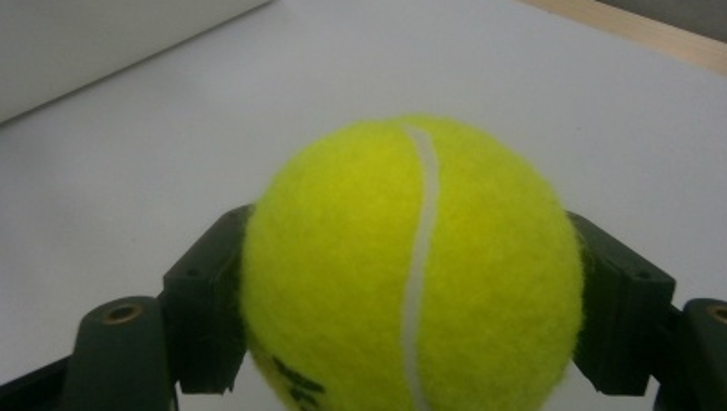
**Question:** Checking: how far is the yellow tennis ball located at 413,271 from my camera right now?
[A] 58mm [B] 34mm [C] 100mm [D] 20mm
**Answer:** [A] 58mm

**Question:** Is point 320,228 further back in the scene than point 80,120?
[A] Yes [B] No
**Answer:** [B] No

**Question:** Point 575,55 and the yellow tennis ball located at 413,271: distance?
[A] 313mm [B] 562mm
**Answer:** [A] 313mm

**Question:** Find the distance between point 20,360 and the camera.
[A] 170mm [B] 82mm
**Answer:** [A] 170mm

